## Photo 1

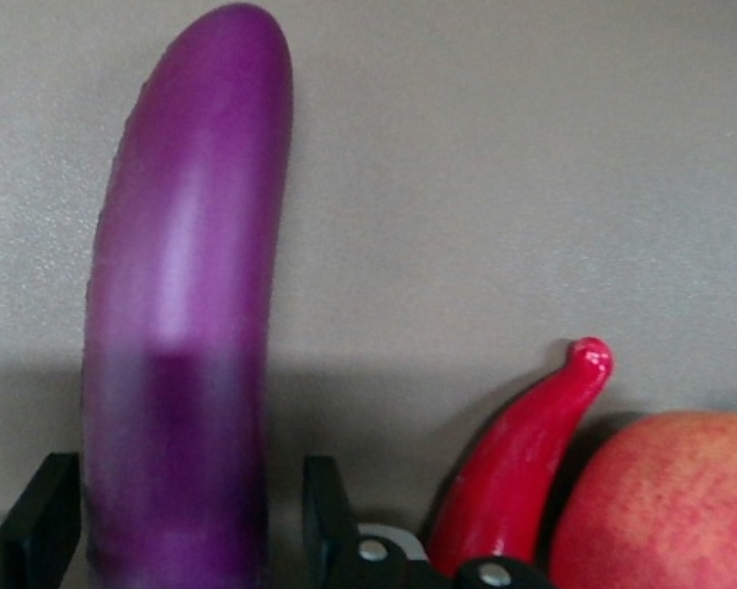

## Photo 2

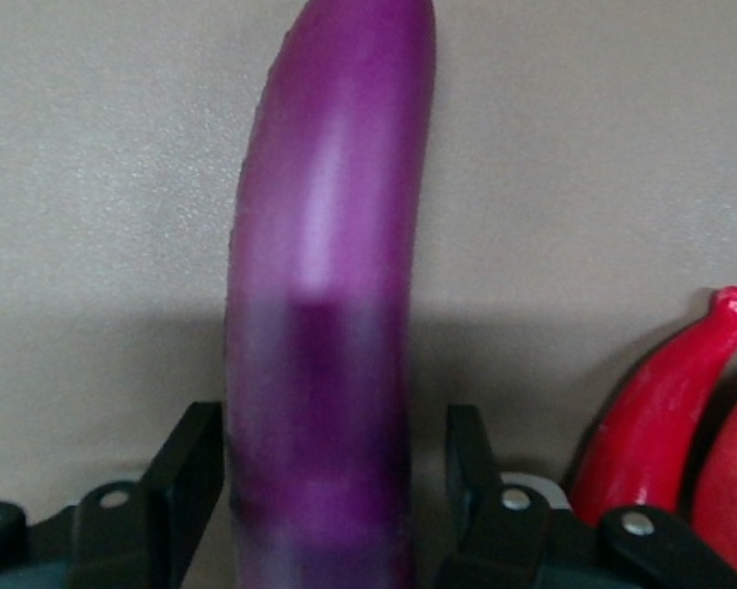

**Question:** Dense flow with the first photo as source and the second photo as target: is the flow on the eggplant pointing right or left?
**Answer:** right

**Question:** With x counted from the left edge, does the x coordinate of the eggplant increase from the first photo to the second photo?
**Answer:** yes

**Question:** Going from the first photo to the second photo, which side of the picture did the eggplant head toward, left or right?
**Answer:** right

